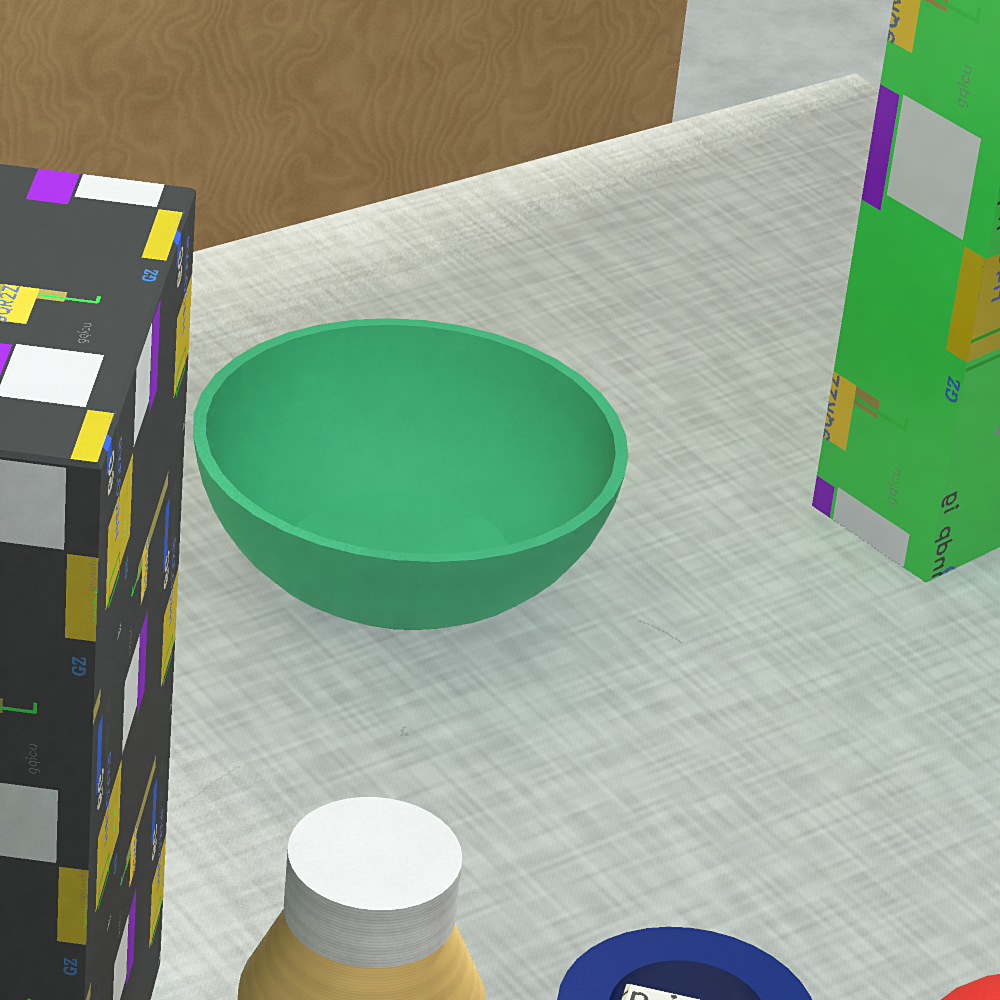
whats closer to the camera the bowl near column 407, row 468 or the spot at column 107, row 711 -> spot at column 107, row 711
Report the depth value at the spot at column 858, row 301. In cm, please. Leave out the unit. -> 89.7
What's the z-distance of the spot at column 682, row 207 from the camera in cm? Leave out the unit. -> 105.3
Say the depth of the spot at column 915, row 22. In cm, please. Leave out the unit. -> 85.3
